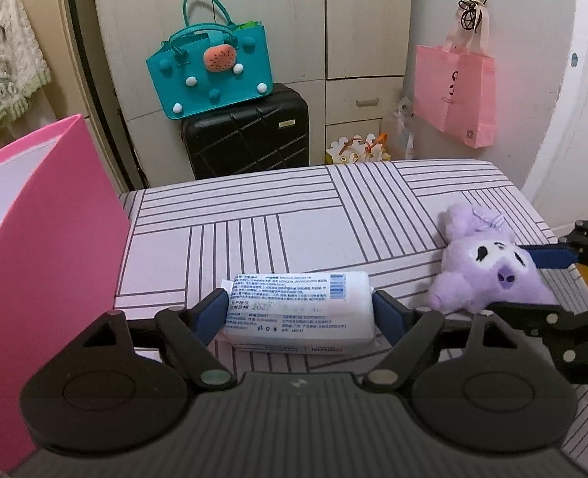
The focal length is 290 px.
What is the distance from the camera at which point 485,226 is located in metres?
0.166

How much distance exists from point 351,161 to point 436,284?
90.8 cm

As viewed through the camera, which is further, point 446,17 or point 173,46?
point 446,17

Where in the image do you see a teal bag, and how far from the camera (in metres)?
[213,71], 0.558 metres

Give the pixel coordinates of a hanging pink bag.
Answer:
[455,91]

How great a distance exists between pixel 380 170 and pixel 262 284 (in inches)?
6.90

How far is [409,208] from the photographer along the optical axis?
0.225 meters

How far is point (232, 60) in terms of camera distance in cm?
55.6

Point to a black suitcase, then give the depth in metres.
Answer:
[247, 138], 0.699 metres

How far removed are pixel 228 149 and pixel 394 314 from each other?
682mm

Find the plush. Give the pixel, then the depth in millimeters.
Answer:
(493, 275), 136 millimeters

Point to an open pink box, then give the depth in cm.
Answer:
(54, 237), 11.0 cm

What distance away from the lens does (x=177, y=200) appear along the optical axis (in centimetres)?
23.9

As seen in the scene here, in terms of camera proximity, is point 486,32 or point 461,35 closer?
point 486,32

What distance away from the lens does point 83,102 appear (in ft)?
2.325

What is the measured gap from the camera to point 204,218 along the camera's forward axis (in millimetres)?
223

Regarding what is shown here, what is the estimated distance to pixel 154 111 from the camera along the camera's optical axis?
750 mm

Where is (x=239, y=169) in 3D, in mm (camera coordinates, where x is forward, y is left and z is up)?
(757, 149, 190)

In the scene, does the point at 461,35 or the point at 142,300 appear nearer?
the point at 142,300

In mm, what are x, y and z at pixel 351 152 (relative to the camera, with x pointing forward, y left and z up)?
(1032, -218, 328)

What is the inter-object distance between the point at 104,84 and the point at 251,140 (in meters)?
0.662

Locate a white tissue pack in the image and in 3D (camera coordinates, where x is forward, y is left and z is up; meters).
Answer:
(298, 310), at (0.136, -0.002, -0.035)

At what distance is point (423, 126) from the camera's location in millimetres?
871
